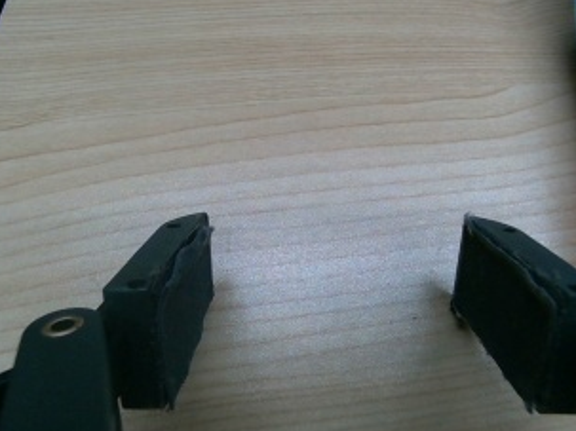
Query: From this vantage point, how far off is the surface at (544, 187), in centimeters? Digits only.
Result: 12.3
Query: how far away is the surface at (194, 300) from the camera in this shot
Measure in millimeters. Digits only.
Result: 81
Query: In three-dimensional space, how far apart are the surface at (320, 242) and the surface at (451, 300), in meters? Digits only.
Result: 0.038
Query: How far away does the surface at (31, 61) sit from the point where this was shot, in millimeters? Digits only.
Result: 155
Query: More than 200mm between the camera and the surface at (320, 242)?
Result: No
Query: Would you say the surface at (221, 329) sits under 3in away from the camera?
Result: No
